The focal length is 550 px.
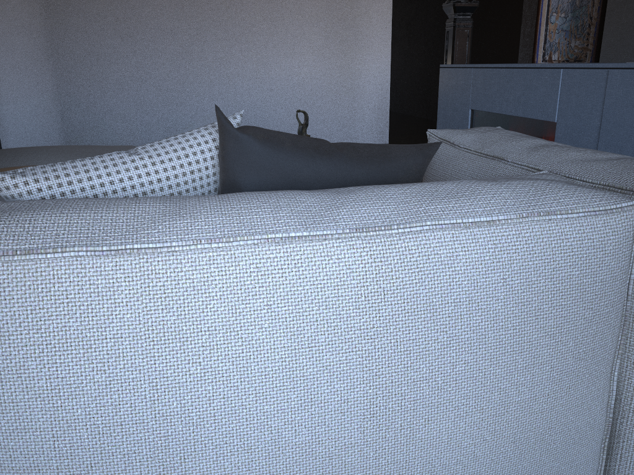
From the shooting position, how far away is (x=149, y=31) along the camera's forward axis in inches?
209

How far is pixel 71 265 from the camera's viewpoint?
687 millimetres

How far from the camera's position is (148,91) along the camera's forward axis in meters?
5.46

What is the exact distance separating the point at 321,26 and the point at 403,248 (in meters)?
5.33

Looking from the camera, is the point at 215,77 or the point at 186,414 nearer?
the point at 186,414

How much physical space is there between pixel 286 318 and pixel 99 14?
535 cm

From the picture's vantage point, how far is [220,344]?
728 mm

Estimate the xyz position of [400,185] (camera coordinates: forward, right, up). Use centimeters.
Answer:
(91, 14, 9)

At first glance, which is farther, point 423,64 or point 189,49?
point 423,64

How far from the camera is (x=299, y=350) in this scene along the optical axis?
2.46ft

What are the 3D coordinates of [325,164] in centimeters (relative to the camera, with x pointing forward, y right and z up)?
(102, 2, 14)

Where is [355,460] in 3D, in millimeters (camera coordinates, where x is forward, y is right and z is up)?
(796, 55, -318)

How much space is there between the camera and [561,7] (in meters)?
6.05

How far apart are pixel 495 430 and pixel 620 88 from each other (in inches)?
75.3

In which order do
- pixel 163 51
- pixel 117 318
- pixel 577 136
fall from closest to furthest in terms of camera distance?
pixel 117 318
pixel 577 136
pixel 163 51

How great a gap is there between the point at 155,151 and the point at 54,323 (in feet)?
1.38

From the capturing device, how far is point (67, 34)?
5164mm

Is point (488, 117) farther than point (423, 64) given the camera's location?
No

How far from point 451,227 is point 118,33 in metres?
5.30

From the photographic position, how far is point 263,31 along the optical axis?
5.52 metres

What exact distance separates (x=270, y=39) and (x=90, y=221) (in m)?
5.23

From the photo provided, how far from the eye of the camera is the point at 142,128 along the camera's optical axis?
555 cm

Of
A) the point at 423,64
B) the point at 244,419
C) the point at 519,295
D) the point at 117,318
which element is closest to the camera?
the point at 117,318
